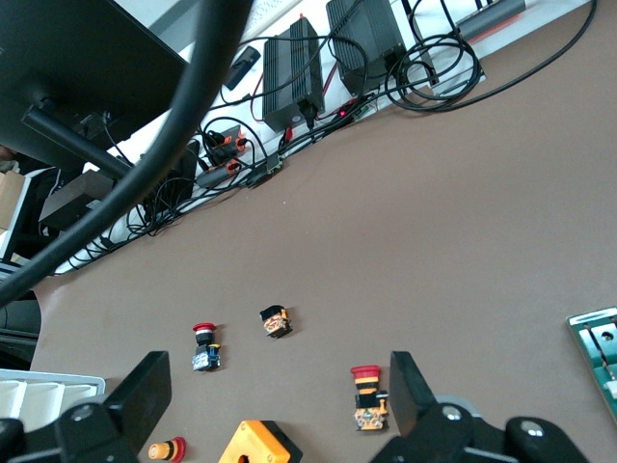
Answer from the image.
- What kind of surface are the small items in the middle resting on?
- They are on a plain brown tabletop.
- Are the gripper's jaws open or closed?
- Open
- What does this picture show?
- Black gripper jaws hover over a brown surface with a few small toy figure pieces and a yellow and black block, with a tangle of black cables and electronics along the far edge.
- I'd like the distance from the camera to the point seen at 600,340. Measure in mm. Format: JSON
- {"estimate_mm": 341}
